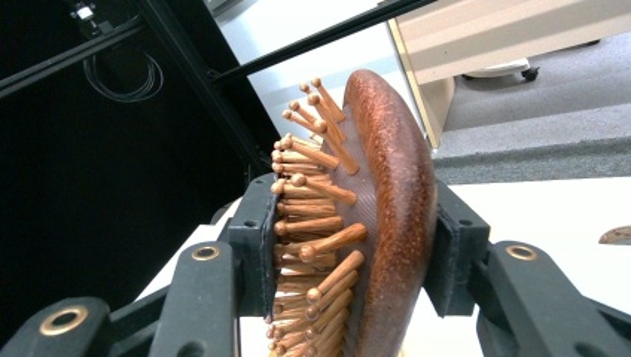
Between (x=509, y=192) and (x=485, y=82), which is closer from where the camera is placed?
(x=509, y=192)

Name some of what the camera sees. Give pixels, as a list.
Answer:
- wooden hairbrush (372,216)

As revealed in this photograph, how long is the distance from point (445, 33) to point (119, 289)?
5.005ft

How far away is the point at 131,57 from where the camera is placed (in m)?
1.280

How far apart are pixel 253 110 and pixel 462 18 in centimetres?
86.5

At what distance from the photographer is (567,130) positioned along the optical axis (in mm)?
1184

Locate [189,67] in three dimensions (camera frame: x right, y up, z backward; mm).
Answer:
(-503, 445, -1298)

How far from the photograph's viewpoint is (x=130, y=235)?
4.116ft

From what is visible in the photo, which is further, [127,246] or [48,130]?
[127,246]

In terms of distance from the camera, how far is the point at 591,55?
1457mm

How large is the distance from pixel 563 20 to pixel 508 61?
0.182 meters

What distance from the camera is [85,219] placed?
113.9 cm

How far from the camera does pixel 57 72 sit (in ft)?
3.373

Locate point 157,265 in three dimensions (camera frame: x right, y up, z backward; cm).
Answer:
(-65.4, -36.3, -133.6)

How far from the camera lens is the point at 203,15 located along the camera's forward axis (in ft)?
3.961

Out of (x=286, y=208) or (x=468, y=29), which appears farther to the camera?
(x=468, y=29)

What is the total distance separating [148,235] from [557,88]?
1839mm

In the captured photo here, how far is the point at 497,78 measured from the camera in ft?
5.523
